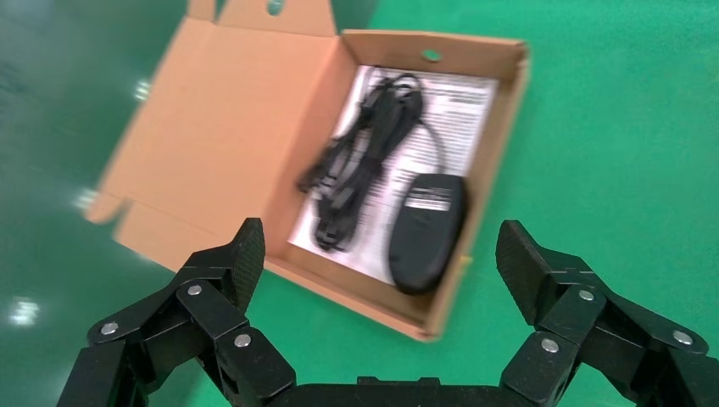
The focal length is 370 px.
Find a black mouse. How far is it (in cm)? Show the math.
Location: (426, 229)
Endpoints: (403, 291), (447, 175)
Apparent size = √((447 - 403)² + (291 - 175)²) = 124 px
Physical size ≈ 9.9 cm
Depth = focal length × physical size / apparent size = 370 × 9.9 / 124 = 29.5 cm
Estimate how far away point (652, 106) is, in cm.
27.3
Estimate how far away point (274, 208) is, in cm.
35.7
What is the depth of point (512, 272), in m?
0.14
